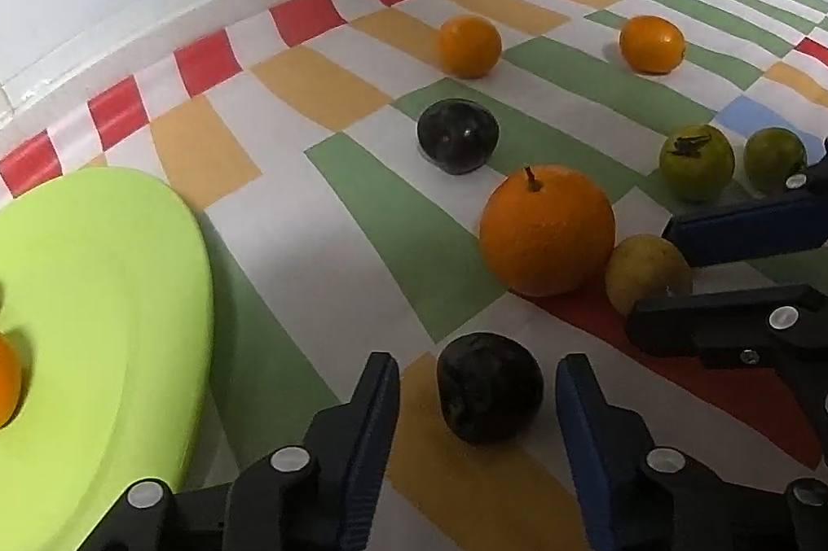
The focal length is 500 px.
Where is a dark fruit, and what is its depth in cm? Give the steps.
Location: (489, 378)
Endpoints: (482, 332), (499, 441)
Size in pixels = sqrt((499 - 482)**2 + (441 - 332)**2) = 110 px
Physical size ~ 2.7 cm
Depth = focal length * physical size / size in pixels = 500 * 2.7 / 110 = 12.3 cm
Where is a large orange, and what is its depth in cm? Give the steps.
Location: (548, 220)
Endpoints: (479, 230), (614, 230)
Size in pixels = 614 - 479 = 135 px
Physical size ~ 3.9 cm
Depth = focal length * physical size / size in pixels = 500 * 3.9 / 135 = 14.4 cm
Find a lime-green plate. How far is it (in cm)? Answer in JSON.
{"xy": [99, 268], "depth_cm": 15.8}
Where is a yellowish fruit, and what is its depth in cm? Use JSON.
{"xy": [647, 264], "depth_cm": 13.2}
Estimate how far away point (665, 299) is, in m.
0.121
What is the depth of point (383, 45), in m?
0.274
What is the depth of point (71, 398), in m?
0.124
